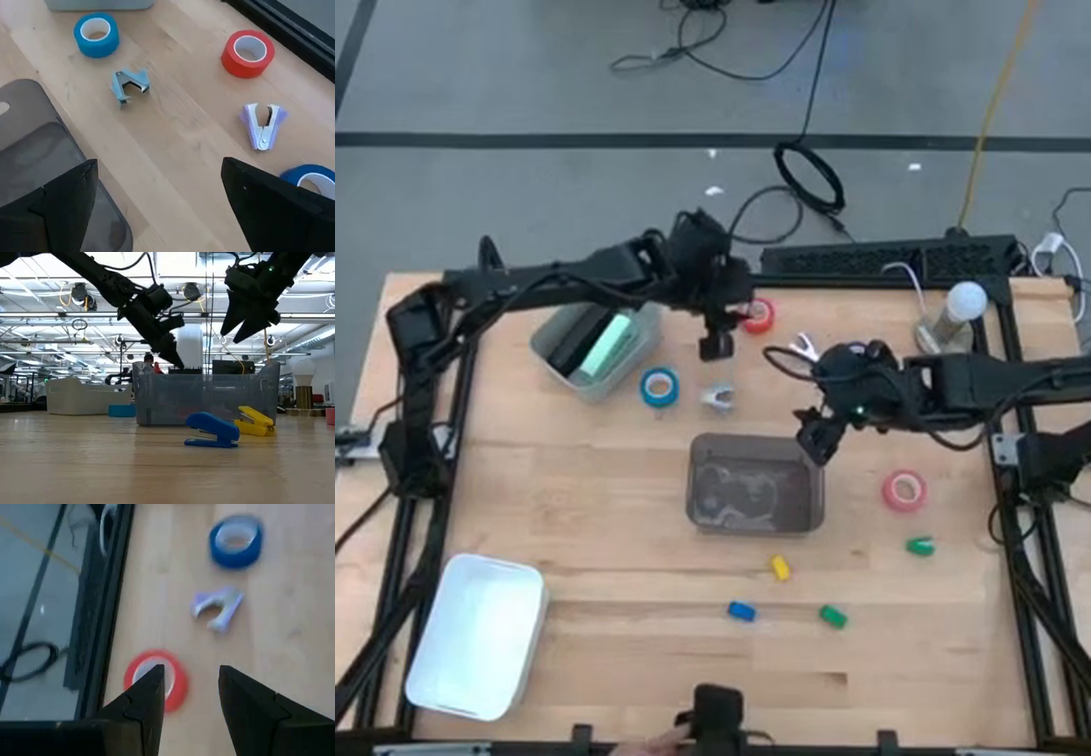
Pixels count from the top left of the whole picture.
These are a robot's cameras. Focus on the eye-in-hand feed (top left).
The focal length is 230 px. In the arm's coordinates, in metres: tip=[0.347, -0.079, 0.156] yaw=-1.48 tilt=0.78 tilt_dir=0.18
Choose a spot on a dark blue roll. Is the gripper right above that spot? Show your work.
Dark blue roll: at (308, 181)
Spot straight below the gripper: (159, 203)
Gap right in the image: about 0.157 m
Gap up in the image: about 0.020 m
Image right, in the arm's axes = (cos(yaw), sin(yaw)) = (cos(-1.48), sin(-1.48)) = (0.091, -0.996)
Image up, in the arm's axes = (-sin(yaw), cos(yaw)) = (0.996, 0.091)
Move = gap right * image right + gap up * image up = 0.157 * (0.091, -0.996) + 0.020 * (0.996, 0.091) = (0.034, -0.155) m
New position = tip + move = (0.347, -0.079) + (0.034, -0.155) = (0.381, -0.234) m
Distance to move = sqrt(0.034^2 + (-0.155)^2) = 0.159 m
Lined up (within 0.02 m)? 0.159 >= 0.02, so no
